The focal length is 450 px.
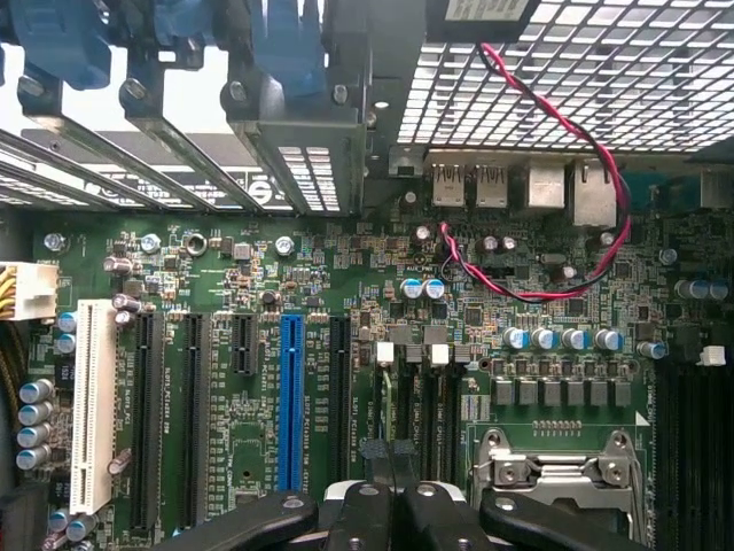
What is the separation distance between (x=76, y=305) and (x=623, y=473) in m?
0.250

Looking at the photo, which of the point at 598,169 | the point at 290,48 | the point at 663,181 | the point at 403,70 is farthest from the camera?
the point at 663,181

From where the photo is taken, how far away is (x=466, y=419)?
0.199 meters

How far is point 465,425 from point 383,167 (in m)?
0.117

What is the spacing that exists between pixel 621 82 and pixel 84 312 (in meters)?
0.203

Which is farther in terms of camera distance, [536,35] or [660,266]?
[660,266]

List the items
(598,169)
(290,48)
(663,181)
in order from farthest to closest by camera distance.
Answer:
(663,181) > (598,169) > (290,48)

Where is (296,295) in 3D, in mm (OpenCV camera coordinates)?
(-31, 7, 200)

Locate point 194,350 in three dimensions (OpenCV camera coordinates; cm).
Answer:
(-7.2, 2.9, 18.9)

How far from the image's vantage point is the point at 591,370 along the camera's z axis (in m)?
0.200

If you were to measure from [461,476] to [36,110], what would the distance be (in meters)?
0.194

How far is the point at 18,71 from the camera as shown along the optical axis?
89 millimetres

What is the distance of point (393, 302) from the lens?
0.656 ft

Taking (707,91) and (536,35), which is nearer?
(536,35)

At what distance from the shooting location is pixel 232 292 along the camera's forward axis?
0.199m

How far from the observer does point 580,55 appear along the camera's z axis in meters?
0.100

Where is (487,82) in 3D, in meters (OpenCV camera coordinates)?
(0.031, -0.050, 0.114)

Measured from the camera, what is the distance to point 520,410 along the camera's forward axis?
20.0cm

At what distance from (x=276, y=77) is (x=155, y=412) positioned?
16.2 centimetres

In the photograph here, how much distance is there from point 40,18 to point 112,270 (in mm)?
130

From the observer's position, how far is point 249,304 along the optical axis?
199 mm

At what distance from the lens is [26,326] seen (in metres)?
0.192

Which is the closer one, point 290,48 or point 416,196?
point 290,48
